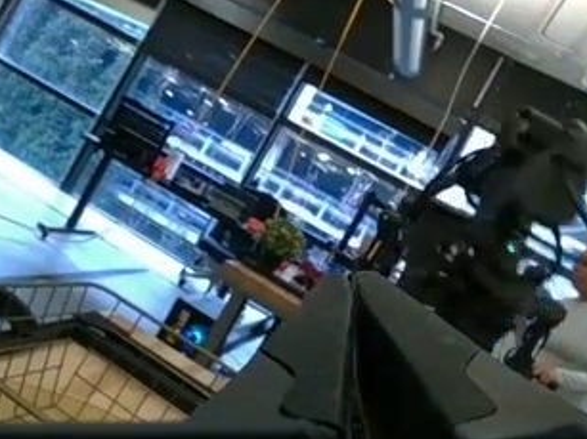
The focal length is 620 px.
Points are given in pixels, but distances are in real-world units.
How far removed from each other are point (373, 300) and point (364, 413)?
0.018 metres

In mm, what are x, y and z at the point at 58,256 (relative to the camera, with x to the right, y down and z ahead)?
(-1548, 242, 4077)

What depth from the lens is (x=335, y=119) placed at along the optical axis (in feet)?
16.040

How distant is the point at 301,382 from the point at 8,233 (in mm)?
4314

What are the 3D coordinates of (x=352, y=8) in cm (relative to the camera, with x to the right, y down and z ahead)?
(47.5, -170.2, 490.9)

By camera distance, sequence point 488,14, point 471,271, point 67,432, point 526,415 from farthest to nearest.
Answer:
point 488,14, point 471,271, point 526,415, point 67,432

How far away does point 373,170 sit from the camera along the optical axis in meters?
4.838

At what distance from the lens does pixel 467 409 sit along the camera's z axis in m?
0.062

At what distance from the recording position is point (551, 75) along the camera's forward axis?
4.640 meters

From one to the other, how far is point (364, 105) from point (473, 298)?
4.443 m

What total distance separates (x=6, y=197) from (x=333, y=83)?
265.2 cm

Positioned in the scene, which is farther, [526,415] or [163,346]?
[163,346]

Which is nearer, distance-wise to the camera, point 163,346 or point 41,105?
point 163,346

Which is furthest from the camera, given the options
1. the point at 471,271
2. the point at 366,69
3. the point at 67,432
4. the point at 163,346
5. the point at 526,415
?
the point at 366,69

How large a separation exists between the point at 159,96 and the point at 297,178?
1.320 meters

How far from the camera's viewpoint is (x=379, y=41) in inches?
192.08

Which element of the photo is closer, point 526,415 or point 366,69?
point 526,415

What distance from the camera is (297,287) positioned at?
2319 mm

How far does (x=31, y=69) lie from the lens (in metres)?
5.113

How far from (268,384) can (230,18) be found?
520.1cm

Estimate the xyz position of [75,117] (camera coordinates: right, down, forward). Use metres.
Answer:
(-1.797, -0.845, 5.057)

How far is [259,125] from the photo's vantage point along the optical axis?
16.176ft

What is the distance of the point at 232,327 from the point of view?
6.993 ft
